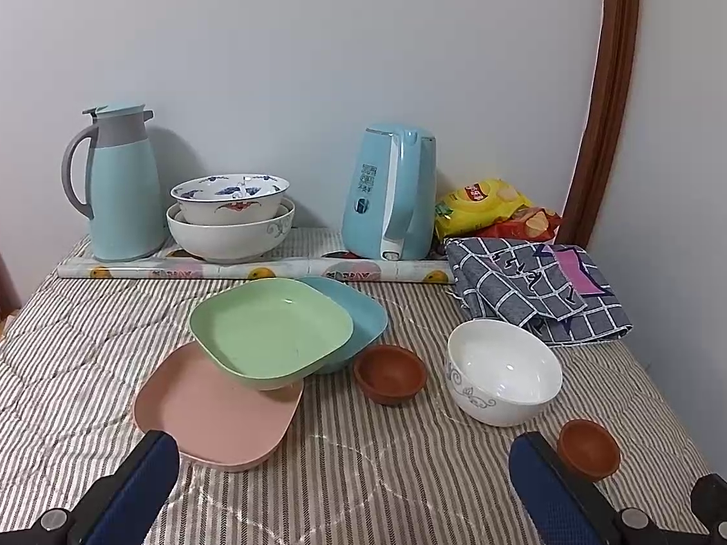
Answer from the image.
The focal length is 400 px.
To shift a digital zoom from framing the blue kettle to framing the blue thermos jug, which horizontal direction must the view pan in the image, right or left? left
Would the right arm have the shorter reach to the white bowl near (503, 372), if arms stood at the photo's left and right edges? yes
